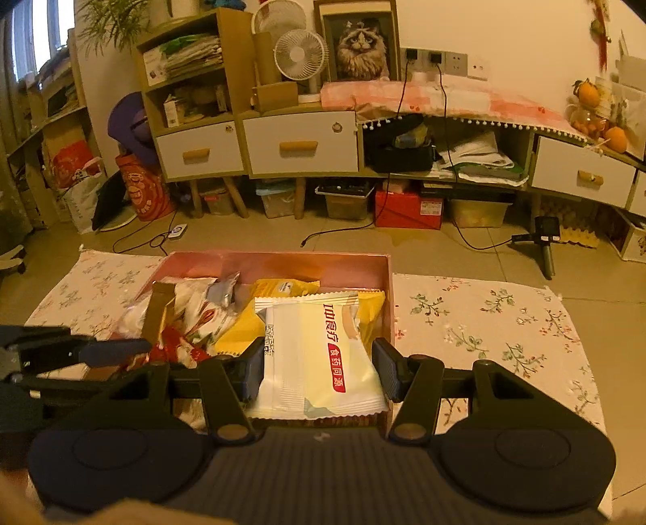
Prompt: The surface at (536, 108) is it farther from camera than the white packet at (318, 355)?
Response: yes

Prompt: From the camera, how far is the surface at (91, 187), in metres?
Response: 1.202 m, roughly.

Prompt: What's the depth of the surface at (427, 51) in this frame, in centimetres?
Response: 79.4 cm, roughly.

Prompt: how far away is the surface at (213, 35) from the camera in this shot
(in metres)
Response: The camera is 0.699 m from the surface at (213, 35).

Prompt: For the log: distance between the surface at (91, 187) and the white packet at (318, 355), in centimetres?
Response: Somewhere around 169.6 cm.

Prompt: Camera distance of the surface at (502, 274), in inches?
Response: It's roughly 30.5 in from the lens.

